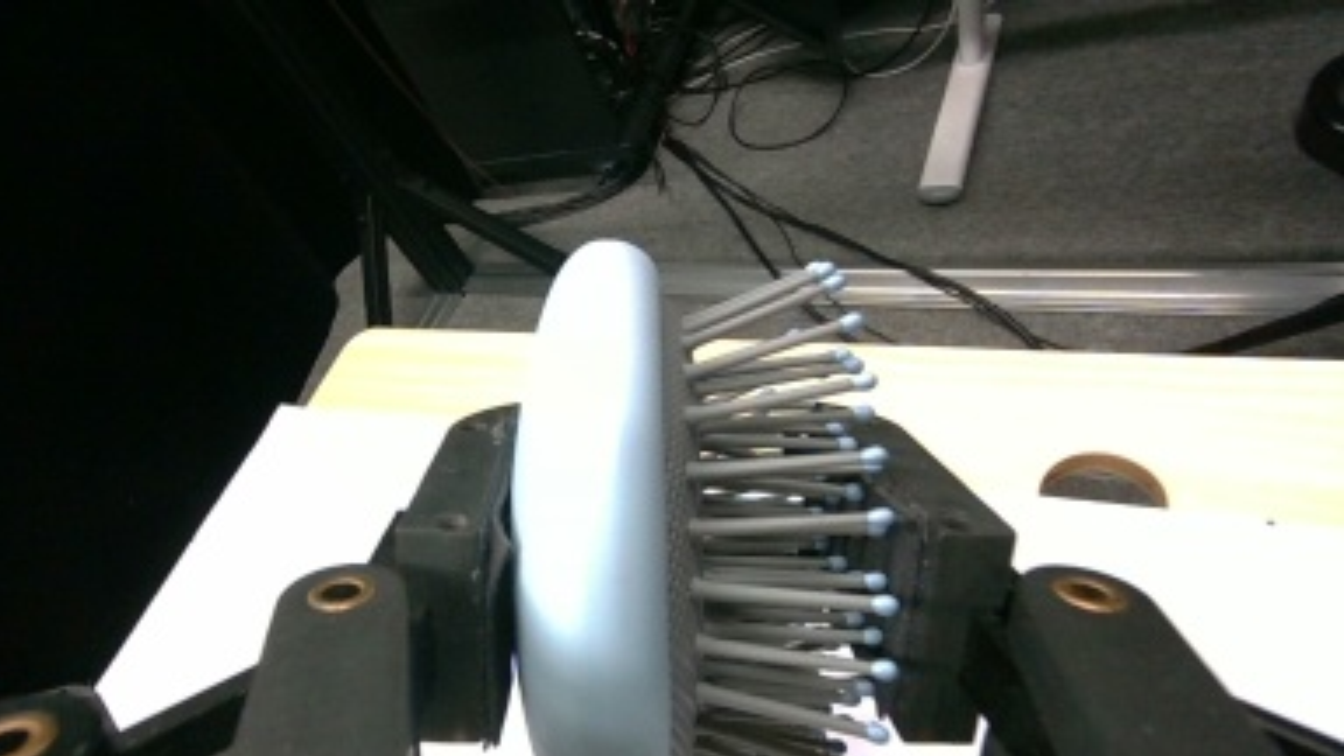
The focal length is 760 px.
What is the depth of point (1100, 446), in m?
0.360
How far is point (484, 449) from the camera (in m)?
0.093
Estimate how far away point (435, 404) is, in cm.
56.1
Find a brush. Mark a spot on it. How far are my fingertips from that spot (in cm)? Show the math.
Where the fingertips would meet: pixel (660, 462), depth ≈ 11.2 cm
Brush: pixel (708, 607), depth ≈ 8.9 cm
Forward = object depth - fingertip depth = 8.9 - 11.2 = -2.3 cm
Right of the fingertips ≈ 0.4 cm
Down from the fingertips ≈ 1.6 cm
Total distance = √(forward² + right² + down²) = √((-2.3)² + 0.4² + 1.6²) = 2.8 cm
